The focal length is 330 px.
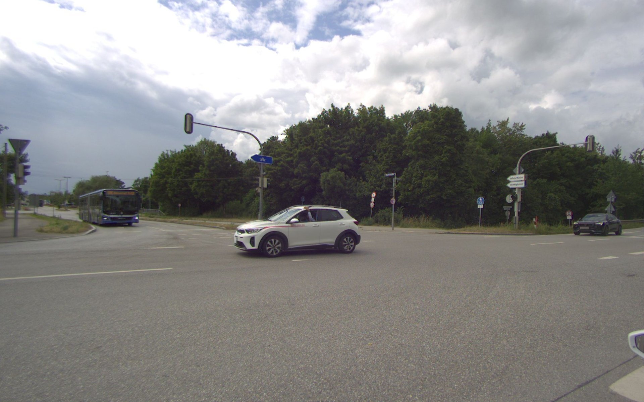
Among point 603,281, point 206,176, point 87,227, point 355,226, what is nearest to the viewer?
point 603,281

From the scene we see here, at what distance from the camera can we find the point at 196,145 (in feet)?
225

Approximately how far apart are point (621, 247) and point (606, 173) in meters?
39.8

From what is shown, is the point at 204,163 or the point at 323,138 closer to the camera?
the point at 323,138

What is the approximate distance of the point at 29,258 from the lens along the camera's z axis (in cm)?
788

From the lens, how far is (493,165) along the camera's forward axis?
46.7 metres

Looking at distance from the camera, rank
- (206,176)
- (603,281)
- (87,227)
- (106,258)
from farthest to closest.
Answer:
1. (206,176)
2. (87,227)
3. (106,258)
4. (603,281)

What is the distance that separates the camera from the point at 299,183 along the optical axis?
39039mm

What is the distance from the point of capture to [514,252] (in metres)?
11.0

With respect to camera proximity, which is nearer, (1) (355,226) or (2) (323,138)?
(1) (355,226)

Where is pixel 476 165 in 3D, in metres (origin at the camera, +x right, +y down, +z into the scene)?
(17.65, -4.21, 38.45)

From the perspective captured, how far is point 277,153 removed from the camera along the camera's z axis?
42.1 meters

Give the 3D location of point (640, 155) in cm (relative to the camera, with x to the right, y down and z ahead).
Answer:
(5188, -762, 5420)

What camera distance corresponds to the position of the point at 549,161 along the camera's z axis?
4791 centimetres

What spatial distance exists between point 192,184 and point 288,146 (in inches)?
951

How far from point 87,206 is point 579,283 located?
38.5 m

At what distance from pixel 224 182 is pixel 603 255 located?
175 ft

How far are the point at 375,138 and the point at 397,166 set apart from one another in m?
8.04

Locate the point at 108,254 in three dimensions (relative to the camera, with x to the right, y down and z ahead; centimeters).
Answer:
(-566, 128, 867)

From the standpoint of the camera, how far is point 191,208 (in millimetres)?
67086

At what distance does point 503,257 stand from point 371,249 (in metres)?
3.92

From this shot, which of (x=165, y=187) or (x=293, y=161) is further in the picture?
(x=165, y=187)

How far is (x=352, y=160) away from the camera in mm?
43795
